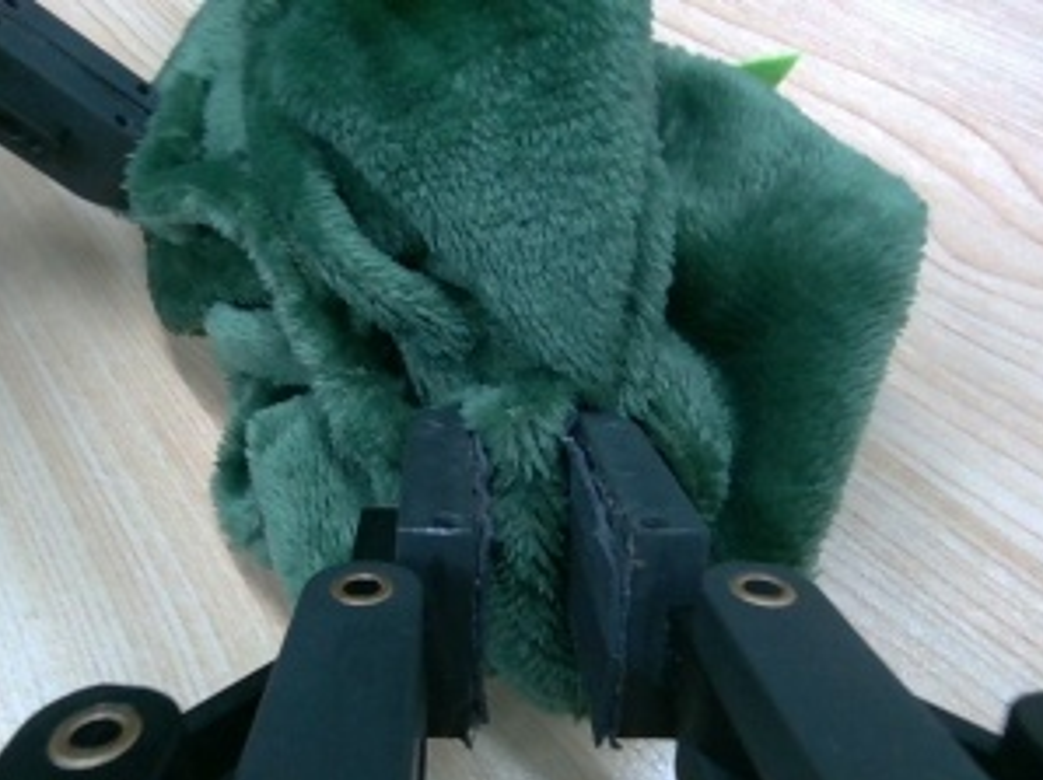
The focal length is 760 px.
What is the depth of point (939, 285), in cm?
15.3
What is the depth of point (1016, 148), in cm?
16.8
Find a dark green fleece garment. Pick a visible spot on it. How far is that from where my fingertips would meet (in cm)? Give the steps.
Where the fingertips would meet: at (513, 463), depth ≈ 11.2 cm
Dark green fleece garment: at (488, 211), depth ≈ 11.0 cm
Forward = object depth - fingertip depth = 11.0 - 11.2 = -0.2 cm
Right of the fingertips ≈ -0.4 cm
Down from the fingertips ≈ -3.6 cm
Total distance = sqrt(forward^2 + right^2 + down^2) = sqrt((-0.2)^2 + (-0.4)^2 + (-3.6)^2) = 3.6 cm
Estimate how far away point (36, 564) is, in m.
0.15
